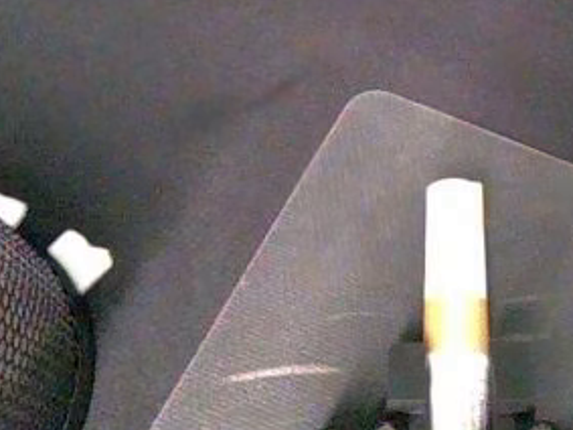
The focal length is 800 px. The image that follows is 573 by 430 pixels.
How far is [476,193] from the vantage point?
0.196 meters

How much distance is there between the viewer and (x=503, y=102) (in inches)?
8.52

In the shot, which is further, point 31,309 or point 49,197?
point 49,197

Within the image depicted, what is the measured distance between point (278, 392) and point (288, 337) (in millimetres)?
13

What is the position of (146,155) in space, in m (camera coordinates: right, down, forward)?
(-0.037, -0.017, 0.225)

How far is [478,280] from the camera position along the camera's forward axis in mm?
182

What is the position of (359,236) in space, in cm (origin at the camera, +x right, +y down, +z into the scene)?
(1.9, 0.5, 20.4)

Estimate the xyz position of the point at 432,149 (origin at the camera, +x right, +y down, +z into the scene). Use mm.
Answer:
(39, -18, 212)

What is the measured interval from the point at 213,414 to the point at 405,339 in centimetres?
4.6

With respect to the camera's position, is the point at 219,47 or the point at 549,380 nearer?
the point at 549,380

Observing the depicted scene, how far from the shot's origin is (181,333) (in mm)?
201

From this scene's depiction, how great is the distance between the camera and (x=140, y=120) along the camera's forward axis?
0.230 m

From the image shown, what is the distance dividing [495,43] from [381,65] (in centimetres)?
3.4

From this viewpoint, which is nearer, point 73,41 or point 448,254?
point 448,254

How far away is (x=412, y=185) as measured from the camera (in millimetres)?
208

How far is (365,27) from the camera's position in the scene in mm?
234

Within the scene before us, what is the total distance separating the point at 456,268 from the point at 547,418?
0.039 m

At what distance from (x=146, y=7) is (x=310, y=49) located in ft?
0.177

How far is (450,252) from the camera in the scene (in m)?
0.184

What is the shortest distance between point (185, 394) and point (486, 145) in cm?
9.7

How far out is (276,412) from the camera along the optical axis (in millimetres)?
188
